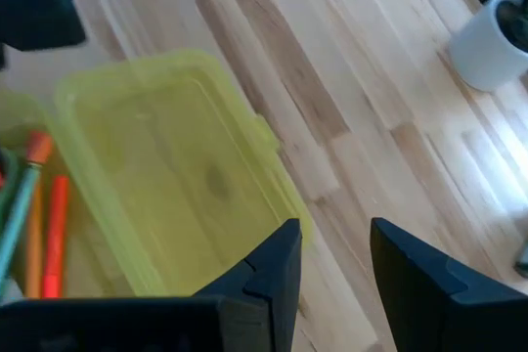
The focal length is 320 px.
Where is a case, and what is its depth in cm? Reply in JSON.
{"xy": [177, 167], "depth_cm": 29.1}
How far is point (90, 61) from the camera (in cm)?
29.6
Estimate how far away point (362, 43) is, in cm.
39.9
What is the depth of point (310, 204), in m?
0.318
